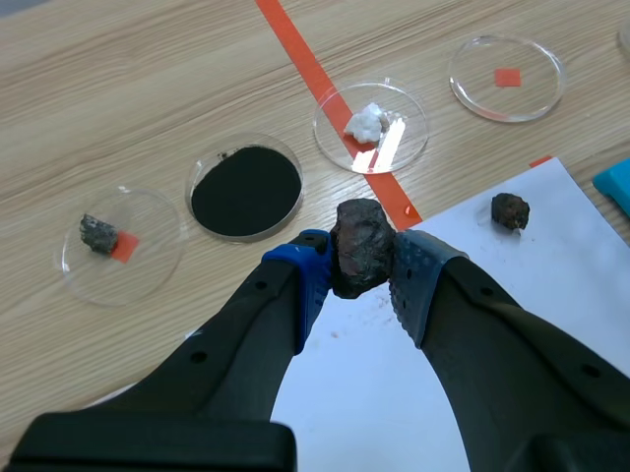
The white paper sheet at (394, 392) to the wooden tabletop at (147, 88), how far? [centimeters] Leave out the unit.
32.1
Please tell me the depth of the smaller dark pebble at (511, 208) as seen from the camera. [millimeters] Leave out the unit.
260
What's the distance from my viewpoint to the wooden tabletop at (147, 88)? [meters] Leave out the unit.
0.341
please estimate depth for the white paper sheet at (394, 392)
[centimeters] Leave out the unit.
23.7
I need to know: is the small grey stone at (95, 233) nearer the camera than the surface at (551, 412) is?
No.
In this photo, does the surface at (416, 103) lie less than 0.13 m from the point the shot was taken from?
No.
